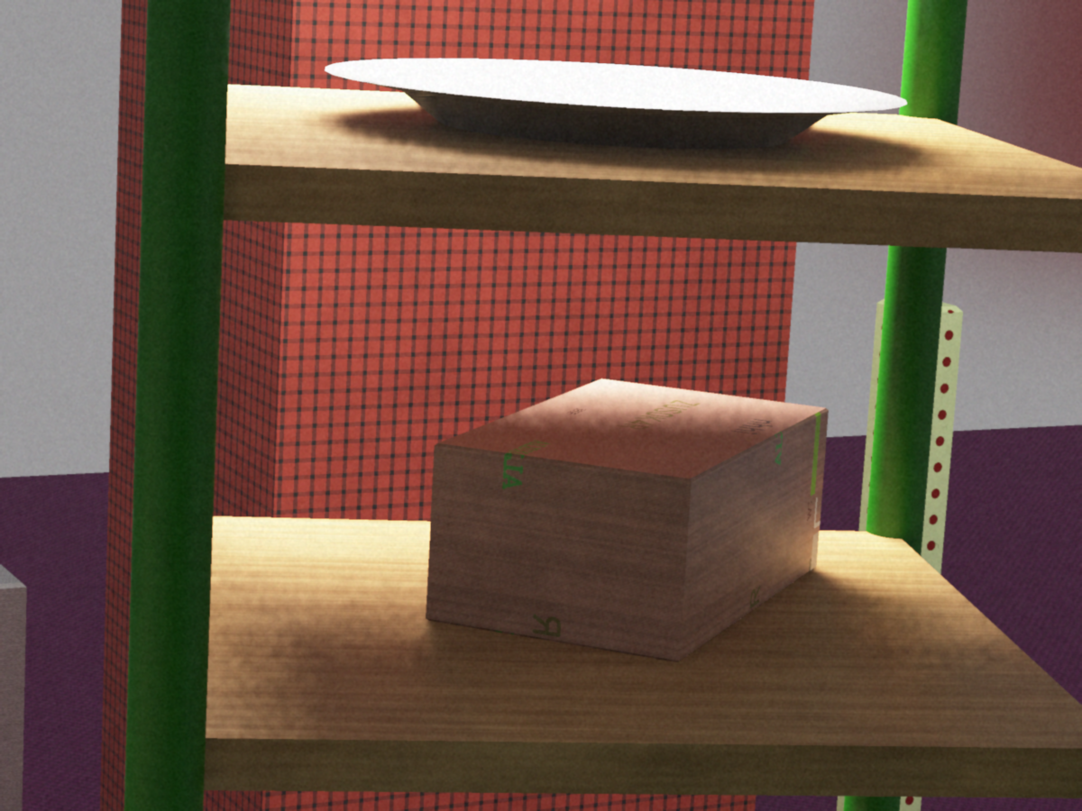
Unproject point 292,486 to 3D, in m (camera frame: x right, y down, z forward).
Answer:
(-0.177, 0.058, 1.968)

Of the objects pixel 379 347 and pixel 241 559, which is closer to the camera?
pixel 241 559

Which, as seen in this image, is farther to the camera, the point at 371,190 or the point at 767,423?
the point at 767,423

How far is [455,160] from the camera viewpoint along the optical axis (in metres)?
0.738

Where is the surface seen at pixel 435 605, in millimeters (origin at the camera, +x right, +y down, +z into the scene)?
(-33, 62, 851)

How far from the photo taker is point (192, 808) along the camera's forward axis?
723 millimetres

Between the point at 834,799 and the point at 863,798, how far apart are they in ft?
8.864

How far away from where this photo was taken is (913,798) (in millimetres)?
2181

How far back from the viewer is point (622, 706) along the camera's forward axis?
0.777m

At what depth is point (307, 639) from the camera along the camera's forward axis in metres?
0.826

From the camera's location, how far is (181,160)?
0.687 m

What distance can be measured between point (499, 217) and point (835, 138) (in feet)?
0.636

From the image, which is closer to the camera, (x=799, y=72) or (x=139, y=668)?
(x=139, y=668)

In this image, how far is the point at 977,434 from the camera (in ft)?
20.531

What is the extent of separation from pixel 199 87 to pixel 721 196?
0.138 m

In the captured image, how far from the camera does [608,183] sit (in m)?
0.713

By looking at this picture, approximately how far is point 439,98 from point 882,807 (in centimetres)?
35.1
